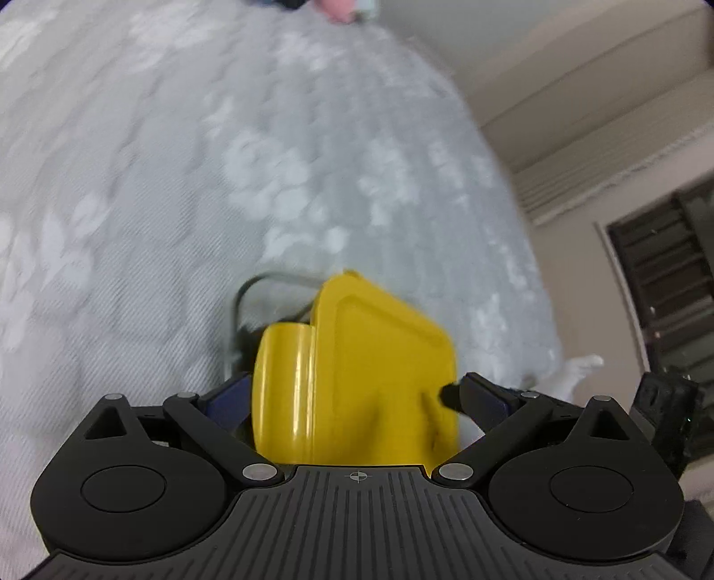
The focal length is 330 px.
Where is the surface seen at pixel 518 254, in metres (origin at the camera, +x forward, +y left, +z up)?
(0.769, -0.405, 0.102)

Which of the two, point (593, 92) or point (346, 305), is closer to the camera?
point (346, 305)

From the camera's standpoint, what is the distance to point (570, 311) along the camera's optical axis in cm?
149.2

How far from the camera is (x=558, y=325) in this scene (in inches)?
60.10

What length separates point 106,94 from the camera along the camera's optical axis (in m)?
0.20

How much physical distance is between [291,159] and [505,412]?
332 millimetres

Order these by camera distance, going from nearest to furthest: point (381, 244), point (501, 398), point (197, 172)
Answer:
point (501, 398)
point (197, 172)
point (381, 244)

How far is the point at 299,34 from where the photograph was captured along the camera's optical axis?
1.596ft

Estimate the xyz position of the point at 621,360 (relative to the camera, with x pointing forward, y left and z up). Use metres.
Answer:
(1.275, -1.336, -0.332)

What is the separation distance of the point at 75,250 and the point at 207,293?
10.8 cm

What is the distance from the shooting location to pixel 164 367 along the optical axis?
190 mm

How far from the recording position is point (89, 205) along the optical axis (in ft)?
0.59

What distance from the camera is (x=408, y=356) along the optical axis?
0.711 ft

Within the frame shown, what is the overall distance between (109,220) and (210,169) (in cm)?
10.9

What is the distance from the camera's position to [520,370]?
54.2 centimetres

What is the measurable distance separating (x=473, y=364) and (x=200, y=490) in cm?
43.7

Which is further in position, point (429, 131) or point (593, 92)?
point (593, 92)
